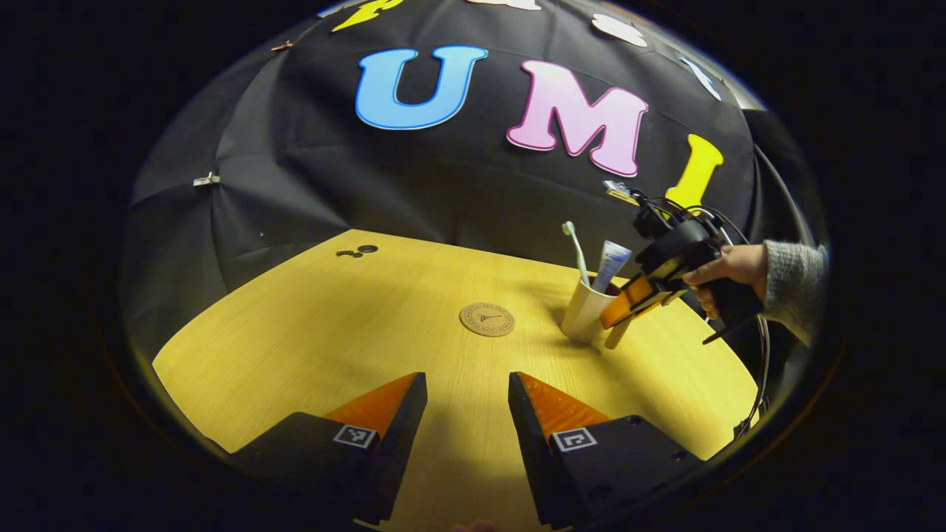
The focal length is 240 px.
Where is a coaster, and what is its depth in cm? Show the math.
Pixel: (488, 320)
Edges: (460, 313), (514, 326)
Size in the image = √((514 - 460)² + (326 - 313)²) = 56 px
Physical size ≈ 9.3 cm
Depth = focal length · physical size / size in the image = 240 · 9.3 / 56 = 39.9 cm
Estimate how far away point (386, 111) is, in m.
0.435
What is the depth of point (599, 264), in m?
0.667
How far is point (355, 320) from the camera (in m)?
0.315
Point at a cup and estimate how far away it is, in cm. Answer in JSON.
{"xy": [584, 318], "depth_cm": 33.1}
